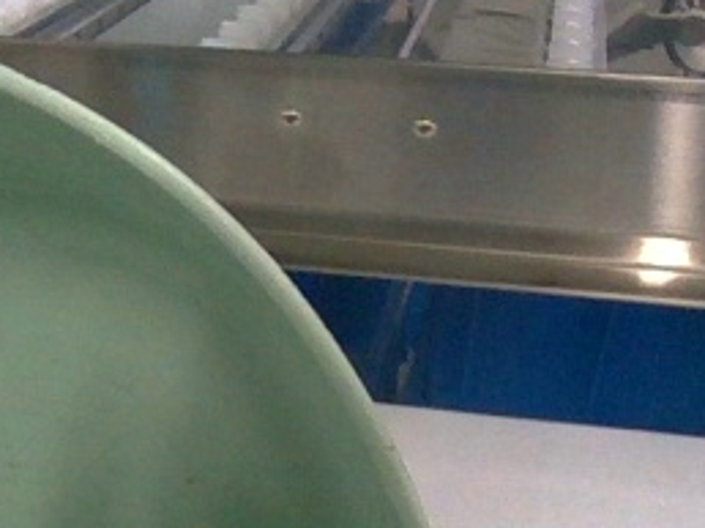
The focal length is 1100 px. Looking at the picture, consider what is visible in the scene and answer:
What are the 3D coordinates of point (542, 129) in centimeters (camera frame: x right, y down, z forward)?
(7.8, -5.4, 46.2)

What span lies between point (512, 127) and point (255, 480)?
0.373m

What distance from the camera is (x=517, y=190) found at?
0.477 metres

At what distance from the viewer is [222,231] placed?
83mm

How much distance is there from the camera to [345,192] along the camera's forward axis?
1.607 feet

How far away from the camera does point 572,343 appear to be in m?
0.834

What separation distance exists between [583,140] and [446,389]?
17.48 inches

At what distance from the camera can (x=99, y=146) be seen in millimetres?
78

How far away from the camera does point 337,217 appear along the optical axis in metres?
0.497

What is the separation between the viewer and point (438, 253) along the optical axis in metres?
0.499

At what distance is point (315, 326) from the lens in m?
0.082

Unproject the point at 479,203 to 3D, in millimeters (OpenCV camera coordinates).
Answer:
(55, -25, 483)

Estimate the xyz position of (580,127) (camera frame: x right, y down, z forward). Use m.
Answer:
(0.093, -0.055, 0.459)

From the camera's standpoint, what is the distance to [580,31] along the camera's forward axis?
24.39 inches

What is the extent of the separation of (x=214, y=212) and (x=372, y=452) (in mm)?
22
